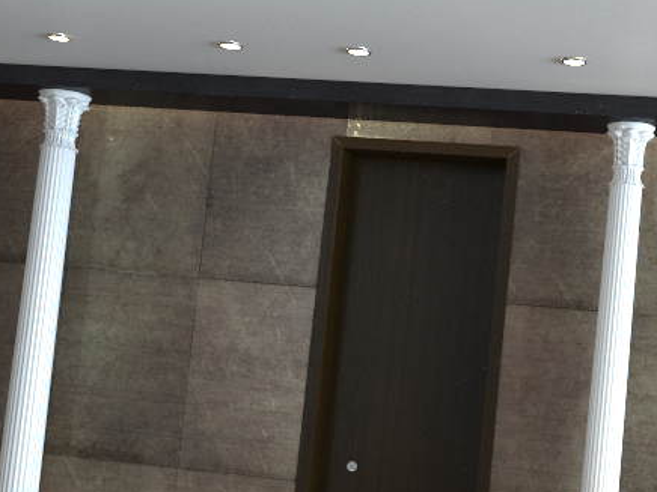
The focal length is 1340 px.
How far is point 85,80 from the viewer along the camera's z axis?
6.92 metres

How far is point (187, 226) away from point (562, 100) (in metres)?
2.11

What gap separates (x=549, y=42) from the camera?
219 inches

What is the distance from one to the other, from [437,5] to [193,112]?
232cm

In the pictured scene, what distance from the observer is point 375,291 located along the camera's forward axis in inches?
280

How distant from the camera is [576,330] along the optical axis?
21.7ft

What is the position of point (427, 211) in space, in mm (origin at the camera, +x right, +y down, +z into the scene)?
(526, -183, 7099)

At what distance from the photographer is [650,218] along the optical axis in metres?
6.60

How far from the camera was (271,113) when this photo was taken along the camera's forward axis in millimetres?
7050

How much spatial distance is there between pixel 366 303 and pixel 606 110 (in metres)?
1.67

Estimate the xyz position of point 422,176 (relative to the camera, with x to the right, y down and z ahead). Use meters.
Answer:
(0.50, -0.37, 7.13)

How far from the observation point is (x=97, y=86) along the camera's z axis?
6896 millimetres

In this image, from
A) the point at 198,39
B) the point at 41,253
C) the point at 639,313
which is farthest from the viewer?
the point at 41,253

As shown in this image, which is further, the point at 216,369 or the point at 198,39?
the point at 216,369

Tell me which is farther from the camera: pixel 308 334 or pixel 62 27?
pixel 308 334

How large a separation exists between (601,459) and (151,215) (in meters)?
2.71

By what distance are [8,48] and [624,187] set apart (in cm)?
309

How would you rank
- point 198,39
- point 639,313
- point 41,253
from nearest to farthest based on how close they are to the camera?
point 198,39, point 639,313, point 41,253

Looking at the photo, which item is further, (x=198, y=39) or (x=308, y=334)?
(x=308, y=334)

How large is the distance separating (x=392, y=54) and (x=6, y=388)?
9.44 feet

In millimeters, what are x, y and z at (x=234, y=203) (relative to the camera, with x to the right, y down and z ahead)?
(-496, -221, 7100)

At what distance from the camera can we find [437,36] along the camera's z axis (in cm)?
565

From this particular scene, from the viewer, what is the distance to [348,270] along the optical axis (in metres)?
7.15
